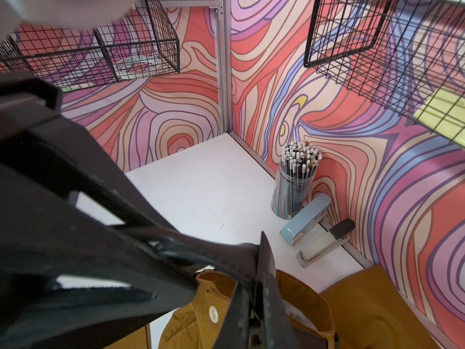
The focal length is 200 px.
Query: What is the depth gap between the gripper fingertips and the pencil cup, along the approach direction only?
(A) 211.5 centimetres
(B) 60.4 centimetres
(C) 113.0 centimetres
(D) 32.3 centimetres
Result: D
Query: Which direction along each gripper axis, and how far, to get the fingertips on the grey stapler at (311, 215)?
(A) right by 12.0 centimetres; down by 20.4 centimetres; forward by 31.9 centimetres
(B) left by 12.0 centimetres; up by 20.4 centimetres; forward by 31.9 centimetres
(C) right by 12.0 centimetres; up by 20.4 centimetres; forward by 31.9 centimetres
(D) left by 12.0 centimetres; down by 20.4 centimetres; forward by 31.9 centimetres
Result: A
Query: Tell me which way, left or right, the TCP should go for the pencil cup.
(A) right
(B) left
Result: A
